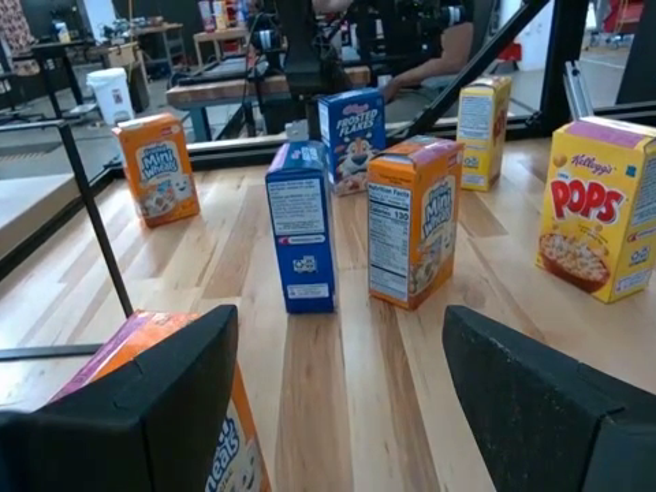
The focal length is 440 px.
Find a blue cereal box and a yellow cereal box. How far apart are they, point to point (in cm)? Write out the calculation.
Blue cereal box: at (350, 110), depth ≈ 53.9 cm
Yellow cereal box: at (618, 159), depth ≈ 30.0 cm
Offset across the image ≈ 19.3 cm
Depth offset = 53.9 − 30.0 = 23.9 cm
Straight-line distance = √(offset across the image² + depth offset²) = √(19.3² + 23.9²) = 30.7 cm
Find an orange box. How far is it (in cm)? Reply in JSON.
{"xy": [238, 462], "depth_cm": 19.0}
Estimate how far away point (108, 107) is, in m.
5.256
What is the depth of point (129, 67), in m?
5.321
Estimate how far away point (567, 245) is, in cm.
35.9
